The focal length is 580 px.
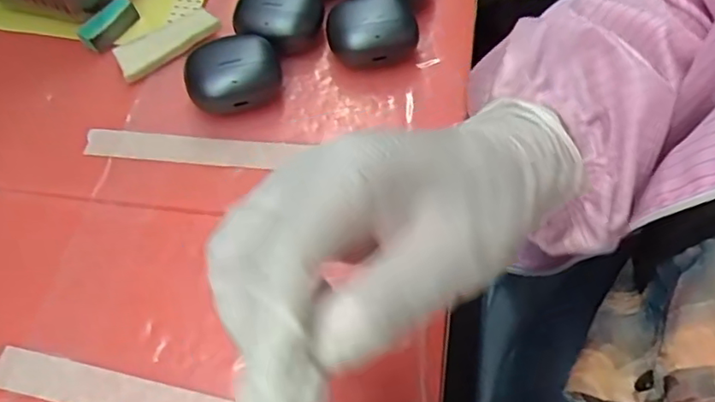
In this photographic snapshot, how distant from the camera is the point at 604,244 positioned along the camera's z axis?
23.8 cm

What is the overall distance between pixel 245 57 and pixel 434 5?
5.82 inches

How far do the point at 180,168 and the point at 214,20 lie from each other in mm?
112

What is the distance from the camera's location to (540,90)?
9.30 inches

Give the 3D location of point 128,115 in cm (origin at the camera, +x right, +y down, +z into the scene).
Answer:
(-14.2, -5.3, 36.0)

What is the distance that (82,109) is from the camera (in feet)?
1.18

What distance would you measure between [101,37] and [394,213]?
30.3cm

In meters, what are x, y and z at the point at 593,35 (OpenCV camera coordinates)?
(0.096, -0.067, 0.236)

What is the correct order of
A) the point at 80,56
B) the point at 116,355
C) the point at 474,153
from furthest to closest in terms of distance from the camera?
the point at 80,56 > the point at 116,355 > the point at 474,153

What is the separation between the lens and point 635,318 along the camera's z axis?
26.4cm

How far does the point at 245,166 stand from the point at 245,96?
42mm

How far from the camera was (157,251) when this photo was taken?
30.6 centimetres

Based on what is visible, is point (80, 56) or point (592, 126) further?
point (80, 56)

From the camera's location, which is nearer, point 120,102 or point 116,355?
point 116,355

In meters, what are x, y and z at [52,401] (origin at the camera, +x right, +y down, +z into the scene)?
(-0.140, 0.092, 0.267)

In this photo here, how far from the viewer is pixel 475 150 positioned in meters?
0.19

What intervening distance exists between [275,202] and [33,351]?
18.4 cm

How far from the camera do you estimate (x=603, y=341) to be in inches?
10.31

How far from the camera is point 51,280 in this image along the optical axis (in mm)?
301

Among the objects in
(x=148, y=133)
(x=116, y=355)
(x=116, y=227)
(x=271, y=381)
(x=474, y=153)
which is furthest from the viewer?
(x=148, y=133)

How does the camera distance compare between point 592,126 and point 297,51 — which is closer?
point 592,126

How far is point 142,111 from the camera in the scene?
361 millimetres

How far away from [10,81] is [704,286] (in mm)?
401
